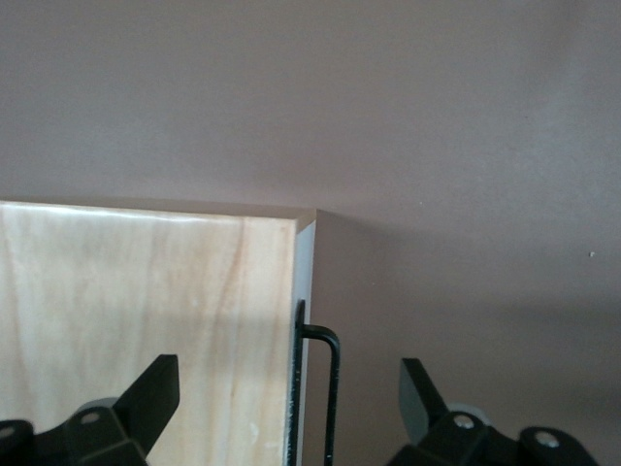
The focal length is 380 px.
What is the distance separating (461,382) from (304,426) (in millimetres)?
198

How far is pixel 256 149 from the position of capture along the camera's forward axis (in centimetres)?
43.5

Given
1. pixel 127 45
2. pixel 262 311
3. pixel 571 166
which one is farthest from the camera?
pixel 127 45

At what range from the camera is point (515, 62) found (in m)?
0.405

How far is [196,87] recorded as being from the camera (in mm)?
434

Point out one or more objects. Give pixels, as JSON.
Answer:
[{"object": "upright drawer handle", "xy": [329, 388]}]

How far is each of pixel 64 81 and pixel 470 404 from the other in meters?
0.619

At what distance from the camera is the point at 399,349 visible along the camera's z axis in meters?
0.444

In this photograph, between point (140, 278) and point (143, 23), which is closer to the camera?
point (140, 278)

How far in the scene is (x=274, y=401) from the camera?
24.1cm

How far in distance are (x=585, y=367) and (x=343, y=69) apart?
0.439 m

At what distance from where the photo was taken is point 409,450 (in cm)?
8.7

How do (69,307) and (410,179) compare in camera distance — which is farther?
(410,179)

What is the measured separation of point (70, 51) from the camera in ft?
1.452

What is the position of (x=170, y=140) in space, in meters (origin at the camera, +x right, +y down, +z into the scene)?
(-0.169, -0.114, 0.442)

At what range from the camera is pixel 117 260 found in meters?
0.237

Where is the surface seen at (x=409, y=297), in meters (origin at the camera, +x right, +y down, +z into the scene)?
(0.112, 0.070, 0.437)

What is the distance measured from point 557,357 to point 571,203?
17.7 cm
